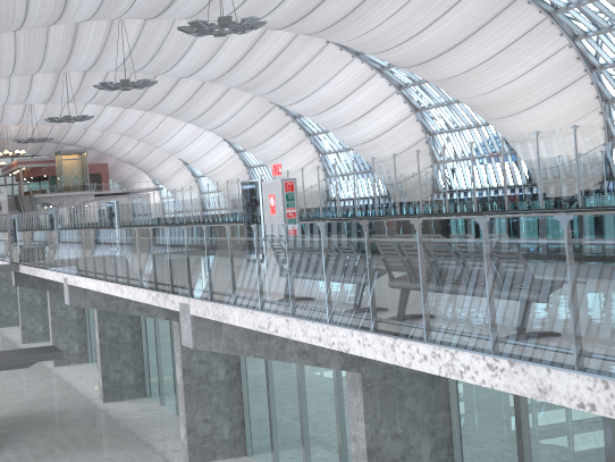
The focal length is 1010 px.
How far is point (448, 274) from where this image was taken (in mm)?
8338

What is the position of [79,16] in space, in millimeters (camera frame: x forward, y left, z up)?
(50489, 11642, 11003)

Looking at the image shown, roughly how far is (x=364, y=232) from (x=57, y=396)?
93.0ft

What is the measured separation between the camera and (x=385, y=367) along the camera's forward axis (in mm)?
16342

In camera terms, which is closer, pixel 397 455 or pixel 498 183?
pixel 397 455

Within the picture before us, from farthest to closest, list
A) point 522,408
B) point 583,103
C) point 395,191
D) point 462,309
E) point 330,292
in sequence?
point 583,103 > point 395,191 > point 522,408 > point 330,292 > point 462,309

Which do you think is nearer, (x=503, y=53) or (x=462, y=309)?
(x=462, y=309)

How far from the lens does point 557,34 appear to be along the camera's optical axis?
5475 centimetres

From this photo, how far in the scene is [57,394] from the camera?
118 ft

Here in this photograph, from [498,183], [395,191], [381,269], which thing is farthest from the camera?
[395,191]

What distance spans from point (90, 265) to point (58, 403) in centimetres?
1443

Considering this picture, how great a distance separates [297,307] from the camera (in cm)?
1123

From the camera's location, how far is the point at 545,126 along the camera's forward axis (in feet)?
196

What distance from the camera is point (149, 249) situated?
16848 millimetres

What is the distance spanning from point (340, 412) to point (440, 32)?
3773cm

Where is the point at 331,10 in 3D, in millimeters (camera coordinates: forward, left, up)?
(53382, -1273, 11663)

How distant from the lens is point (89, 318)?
4373 centimetres

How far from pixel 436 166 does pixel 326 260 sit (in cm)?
1019

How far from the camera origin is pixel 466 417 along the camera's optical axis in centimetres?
1645

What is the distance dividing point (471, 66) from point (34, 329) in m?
28.2

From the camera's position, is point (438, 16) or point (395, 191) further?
point (438, 16)

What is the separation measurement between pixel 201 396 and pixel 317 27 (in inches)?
1348

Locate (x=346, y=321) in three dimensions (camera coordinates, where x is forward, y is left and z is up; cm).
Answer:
(1013, -38, -90)
